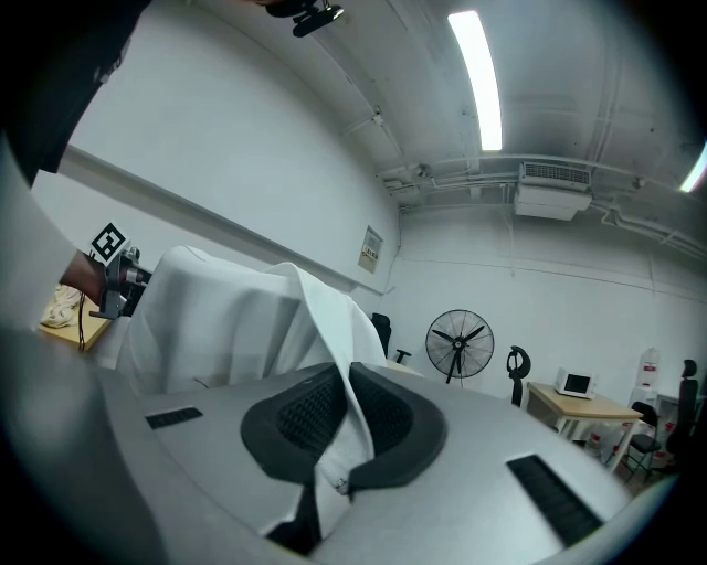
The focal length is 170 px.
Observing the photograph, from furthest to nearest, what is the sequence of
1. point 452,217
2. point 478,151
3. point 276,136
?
point 452,217, point 478,151, point 276,136

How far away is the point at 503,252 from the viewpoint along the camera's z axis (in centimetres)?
182.5

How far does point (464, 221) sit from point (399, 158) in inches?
53.39

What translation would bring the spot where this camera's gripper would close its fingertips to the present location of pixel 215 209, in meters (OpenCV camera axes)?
(-0.873, -0.528, 0.734)

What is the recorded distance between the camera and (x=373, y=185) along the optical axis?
7.022 feet

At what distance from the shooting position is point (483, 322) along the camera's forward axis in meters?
1.571

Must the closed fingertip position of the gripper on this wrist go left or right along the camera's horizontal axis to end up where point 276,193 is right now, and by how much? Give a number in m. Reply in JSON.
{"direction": "left", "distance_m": 0.592}

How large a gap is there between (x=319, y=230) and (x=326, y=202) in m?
0.300

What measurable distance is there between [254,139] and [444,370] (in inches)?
115.94

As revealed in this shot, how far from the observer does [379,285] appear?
2502mm

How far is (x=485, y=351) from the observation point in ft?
4.924

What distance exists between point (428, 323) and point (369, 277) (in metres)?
1.053

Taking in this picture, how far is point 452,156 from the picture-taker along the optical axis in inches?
66.67

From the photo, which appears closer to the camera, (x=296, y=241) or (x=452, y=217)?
(x=296, y=241)

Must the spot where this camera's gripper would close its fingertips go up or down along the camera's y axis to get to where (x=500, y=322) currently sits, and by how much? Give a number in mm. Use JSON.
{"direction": "down", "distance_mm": 446}

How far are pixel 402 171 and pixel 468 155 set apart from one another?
2.933ft

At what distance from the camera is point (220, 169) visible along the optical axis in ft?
2.623

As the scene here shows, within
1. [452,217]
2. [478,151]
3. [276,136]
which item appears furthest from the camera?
[452,217]

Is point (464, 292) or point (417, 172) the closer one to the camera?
point (417, 172)

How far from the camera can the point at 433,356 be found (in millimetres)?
1841

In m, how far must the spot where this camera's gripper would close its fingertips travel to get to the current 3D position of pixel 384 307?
2.585

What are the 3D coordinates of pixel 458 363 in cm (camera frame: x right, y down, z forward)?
(122.4, 93.7, 164.8)

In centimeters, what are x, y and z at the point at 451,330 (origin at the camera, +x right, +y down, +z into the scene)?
(116.8, 56.8, 179.8)

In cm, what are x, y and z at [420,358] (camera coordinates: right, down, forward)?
(92.3, 103.9, 211.4)

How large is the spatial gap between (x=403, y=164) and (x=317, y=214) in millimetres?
1372

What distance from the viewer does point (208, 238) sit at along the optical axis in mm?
935

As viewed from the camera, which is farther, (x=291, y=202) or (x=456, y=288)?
(x=456, y=288)
